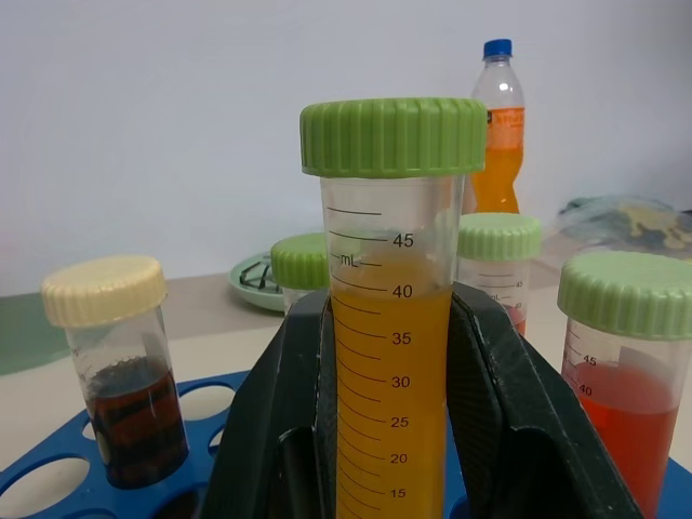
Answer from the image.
The cream cap located at (104, 291) should sit in the middle of the final image. Adding canvas is not allowed, only trimming: which side, right or left? -> right
Suppose one were moved onto the camera's line of sight to the other, both keeping their distances. Which of the green cap located at (409, 137) or the cream cap located at (104, 291) would be blocked? -> the cream cap
Going left to right through the image, is the green cap located at (409, 137) the first of the cream cap located at (104, 291) and the green cap located at (409, 137) you would count? -> no
